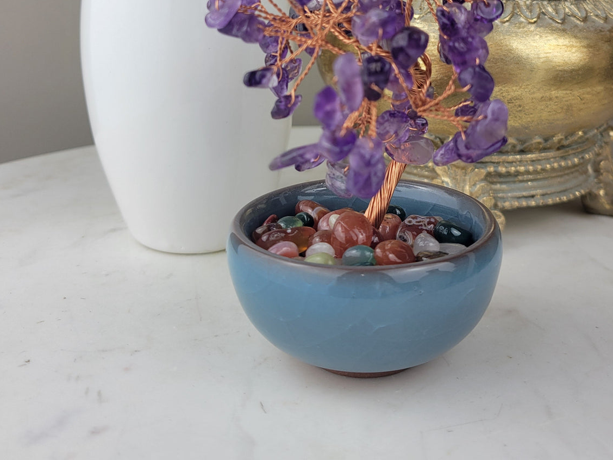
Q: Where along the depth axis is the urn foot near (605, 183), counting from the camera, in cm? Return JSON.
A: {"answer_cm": 55.8}
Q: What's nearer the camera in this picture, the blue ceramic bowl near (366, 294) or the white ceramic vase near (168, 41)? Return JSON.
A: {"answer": "blue ceramic bowl"}
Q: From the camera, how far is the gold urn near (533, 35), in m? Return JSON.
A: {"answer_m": 0.504}
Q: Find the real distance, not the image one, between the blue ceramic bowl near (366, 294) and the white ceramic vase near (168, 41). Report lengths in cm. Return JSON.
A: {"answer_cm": 15.0}
